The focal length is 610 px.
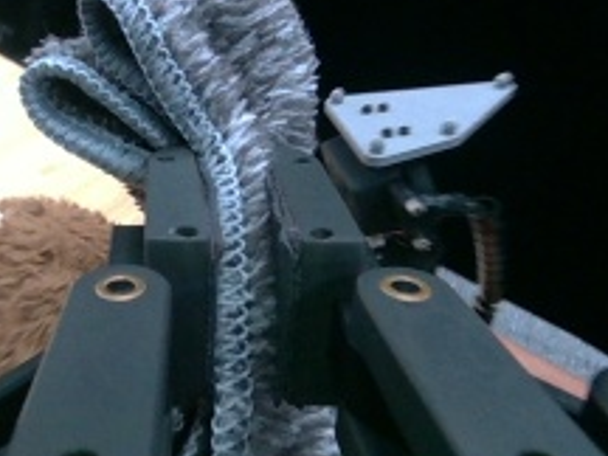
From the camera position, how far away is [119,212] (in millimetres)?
427

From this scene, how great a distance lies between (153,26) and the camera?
105mm

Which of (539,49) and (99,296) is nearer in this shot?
(99,296)

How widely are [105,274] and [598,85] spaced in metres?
1.008

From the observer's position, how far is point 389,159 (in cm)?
24.6

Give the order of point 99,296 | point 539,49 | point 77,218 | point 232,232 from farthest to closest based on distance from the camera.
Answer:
1. point 539,49
2. point 77,218
3. point 232,232
4. point 99,296

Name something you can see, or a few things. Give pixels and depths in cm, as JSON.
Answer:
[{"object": "grey cloth", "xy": [212, 52], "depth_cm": 11.2}]

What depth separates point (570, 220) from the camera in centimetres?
106.2

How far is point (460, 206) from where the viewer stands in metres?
0.261

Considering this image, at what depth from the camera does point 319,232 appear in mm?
89

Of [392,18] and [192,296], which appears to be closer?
[192,296]

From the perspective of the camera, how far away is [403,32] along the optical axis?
105.6cm

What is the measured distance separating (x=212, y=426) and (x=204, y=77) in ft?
0.195

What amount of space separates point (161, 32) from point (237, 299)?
0.049 m

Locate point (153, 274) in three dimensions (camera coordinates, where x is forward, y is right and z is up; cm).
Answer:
(7.7, -1.9, -0.6)

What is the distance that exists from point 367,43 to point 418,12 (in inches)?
3.95

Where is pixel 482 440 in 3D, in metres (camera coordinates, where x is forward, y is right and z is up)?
(0.058, 0.015, -0.019)

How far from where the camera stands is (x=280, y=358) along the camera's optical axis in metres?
0.094
